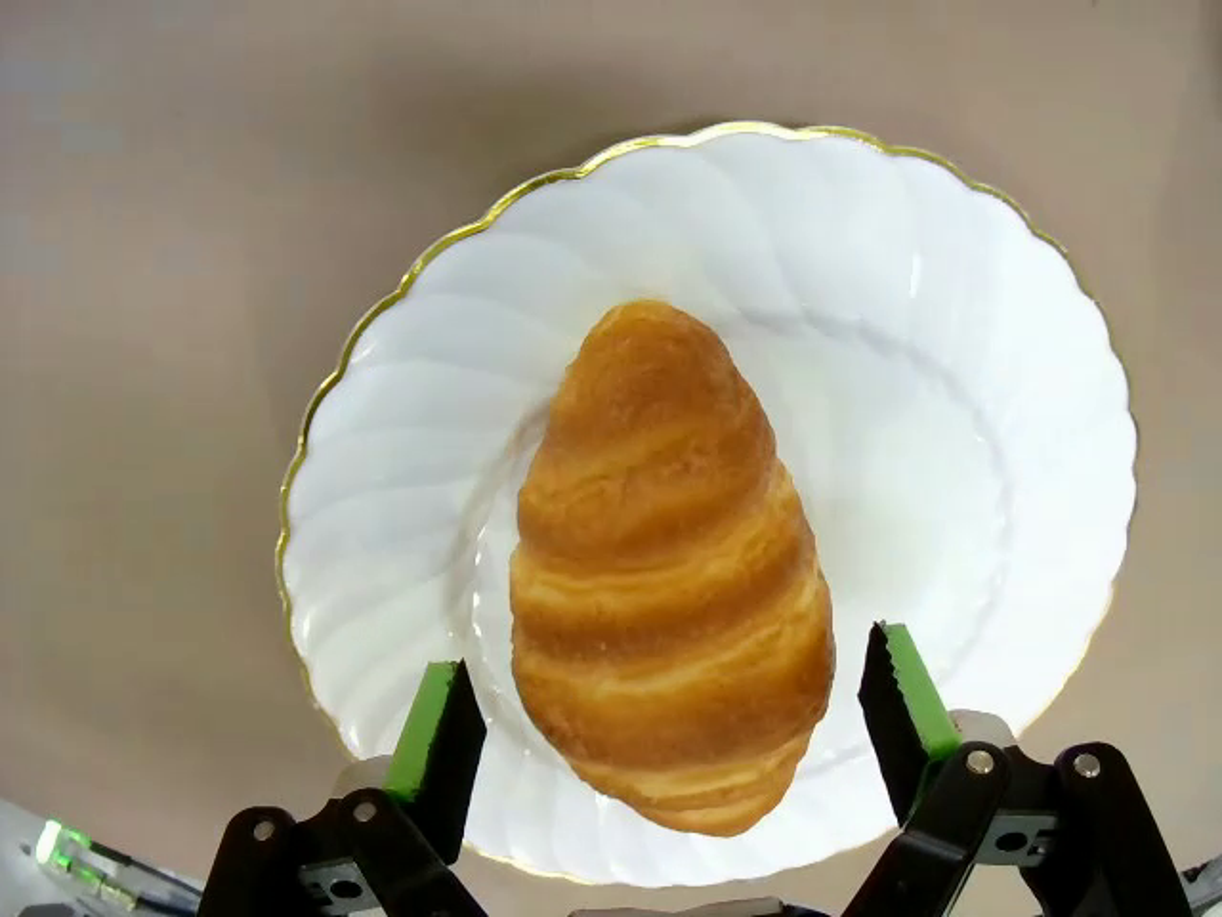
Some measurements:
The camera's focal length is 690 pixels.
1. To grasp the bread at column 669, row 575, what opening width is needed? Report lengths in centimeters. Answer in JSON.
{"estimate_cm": 6.1}
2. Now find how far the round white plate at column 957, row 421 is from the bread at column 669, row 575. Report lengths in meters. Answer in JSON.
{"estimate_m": 0.080}
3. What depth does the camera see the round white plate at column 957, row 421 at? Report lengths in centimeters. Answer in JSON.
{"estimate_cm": 14.5}
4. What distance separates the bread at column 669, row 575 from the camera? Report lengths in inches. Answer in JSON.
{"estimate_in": 4.6}
